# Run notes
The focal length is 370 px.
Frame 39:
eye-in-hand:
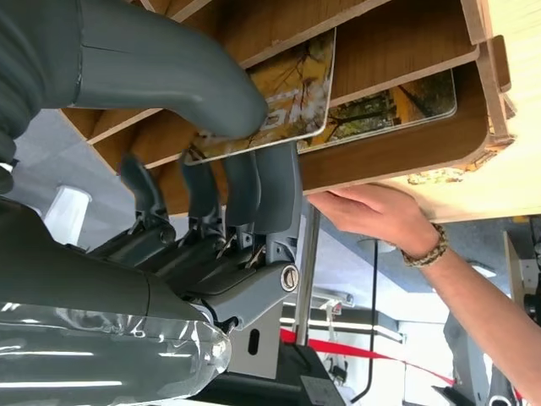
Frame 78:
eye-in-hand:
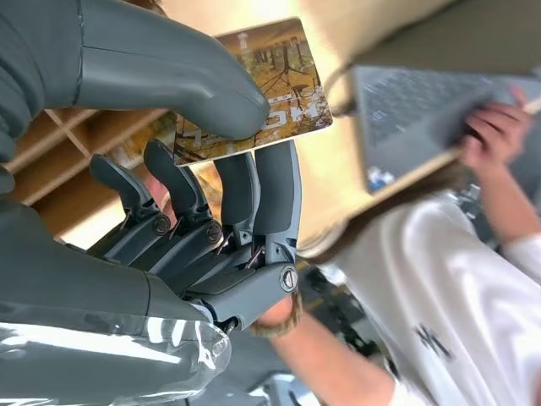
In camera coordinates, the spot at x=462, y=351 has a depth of 59.4 centimeters.
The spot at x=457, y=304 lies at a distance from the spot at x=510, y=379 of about 12.7 centimeters.
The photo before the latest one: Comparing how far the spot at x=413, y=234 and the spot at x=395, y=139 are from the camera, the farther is the spot at x=413, y=234.
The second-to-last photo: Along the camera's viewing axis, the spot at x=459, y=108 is 10.5 centimeters out.
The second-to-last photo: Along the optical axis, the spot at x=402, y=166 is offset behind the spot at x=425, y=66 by 2.1 centimeters.
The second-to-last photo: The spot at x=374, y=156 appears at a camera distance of 12.6 centimeters.
